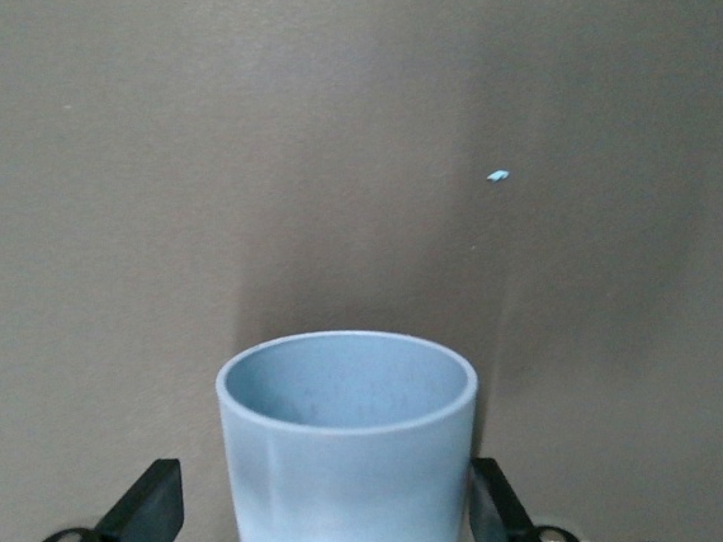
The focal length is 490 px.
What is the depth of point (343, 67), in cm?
18.2
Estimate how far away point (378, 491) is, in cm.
12.3
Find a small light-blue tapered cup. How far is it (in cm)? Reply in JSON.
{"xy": [383, 449], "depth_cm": 12.1}
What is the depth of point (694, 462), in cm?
19.1
